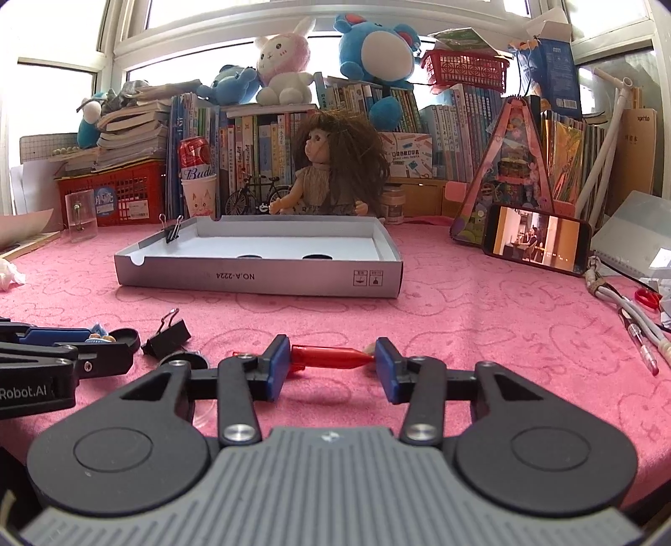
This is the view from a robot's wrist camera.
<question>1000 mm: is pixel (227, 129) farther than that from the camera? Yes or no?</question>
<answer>No</answer>
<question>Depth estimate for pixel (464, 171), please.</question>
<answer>Approx. 631 mm</answer>
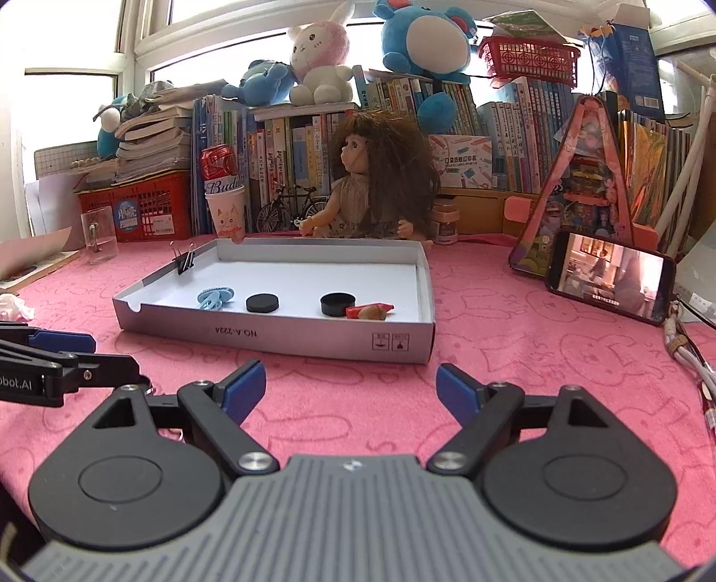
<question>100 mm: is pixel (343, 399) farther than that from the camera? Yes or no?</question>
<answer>Yes</answer>
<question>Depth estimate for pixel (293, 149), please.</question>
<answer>Approx. 624 mm</answer>
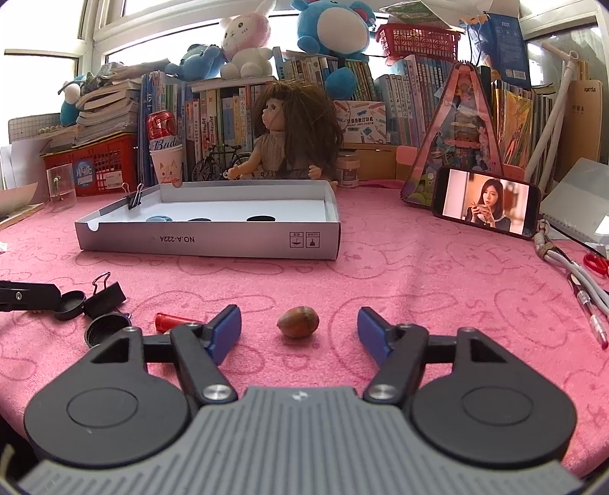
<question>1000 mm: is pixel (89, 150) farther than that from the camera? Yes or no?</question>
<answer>No</answer>
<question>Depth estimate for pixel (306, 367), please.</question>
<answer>Approx. 139 mm</answer>
